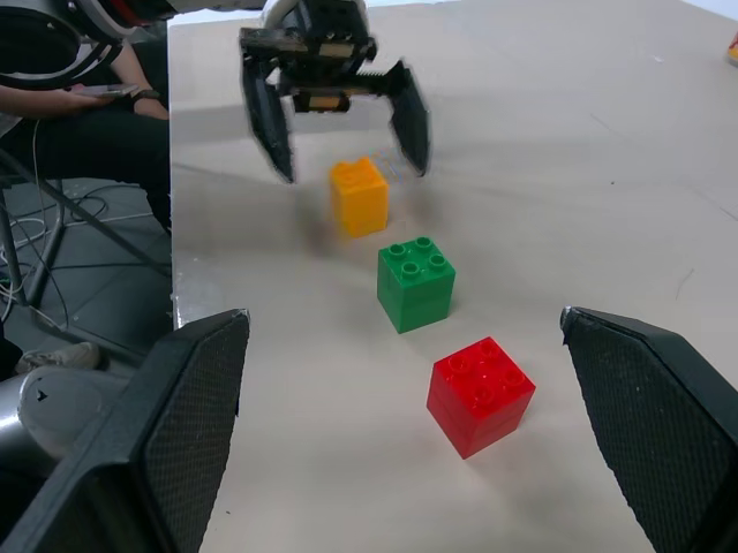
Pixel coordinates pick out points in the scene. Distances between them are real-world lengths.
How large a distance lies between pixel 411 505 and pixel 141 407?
14.7 centimetres

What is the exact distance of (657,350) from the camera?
73 millimetres

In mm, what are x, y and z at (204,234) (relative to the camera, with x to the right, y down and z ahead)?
(-105, -27, 297)

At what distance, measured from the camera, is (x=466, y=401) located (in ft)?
0.57

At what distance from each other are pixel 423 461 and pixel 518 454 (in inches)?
1.60

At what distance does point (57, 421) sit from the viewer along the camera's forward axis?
0.33 meters

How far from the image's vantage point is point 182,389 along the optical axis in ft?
0.22

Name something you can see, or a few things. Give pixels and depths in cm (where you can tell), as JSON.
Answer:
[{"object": "red cube", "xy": [481, 395], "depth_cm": 17.5}, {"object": "person", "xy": [52, 103]}, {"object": "yellow cube", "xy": [359, 196], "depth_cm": 27.0}]

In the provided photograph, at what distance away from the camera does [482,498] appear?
181 millimetres

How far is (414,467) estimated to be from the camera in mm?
191

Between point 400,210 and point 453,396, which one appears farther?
point 400,210

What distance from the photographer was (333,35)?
255mm

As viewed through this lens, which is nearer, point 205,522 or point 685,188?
point 205,522

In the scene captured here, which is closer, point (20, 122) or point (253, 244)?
point (253, 244)

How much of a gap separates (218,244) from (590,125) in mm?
329

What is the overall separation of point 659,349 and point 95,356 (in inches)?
49.53

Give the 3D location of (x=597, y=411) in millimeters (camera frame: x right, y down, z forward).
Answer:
(45, 26, 88)

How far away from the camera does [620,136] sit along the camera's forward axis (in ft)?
1.26
